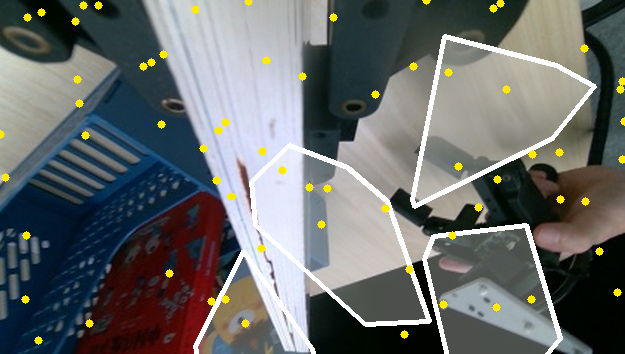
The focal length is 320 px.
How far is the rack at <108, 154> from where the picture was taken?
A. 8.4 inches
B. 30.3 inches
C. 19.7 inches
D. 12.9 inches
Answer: D
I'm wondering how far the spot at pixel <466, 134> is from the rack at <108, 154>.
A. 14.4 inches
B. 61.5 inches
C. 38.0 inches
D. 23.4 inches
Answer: A
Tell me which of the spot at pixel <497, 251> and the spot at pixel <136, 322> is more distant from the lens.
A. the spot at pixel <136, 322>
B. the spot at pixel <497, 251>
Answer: A
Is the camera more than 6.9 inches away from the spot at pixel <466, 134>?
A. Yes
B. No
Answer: A
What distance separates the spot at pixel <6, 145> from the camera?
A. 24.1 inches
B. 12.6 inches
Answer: B
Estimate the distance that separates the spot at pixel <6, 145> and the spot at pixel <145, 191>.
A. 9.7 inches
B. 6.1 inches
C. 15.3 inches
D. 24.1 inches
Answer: B
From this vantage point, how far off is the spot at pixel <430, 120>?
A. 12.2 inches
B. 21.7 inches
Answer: A
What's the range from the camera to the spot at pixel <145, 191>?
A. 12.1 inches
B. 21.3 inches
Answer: A
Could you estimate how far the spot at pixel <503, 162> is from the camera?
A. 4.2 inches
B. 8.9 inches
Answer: B
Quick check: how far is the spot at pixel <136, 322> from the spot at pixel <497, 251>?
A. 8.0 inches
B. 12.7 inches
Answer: B
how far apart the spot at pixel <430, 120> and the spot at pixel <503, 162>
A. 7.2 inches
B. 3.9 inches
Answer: B
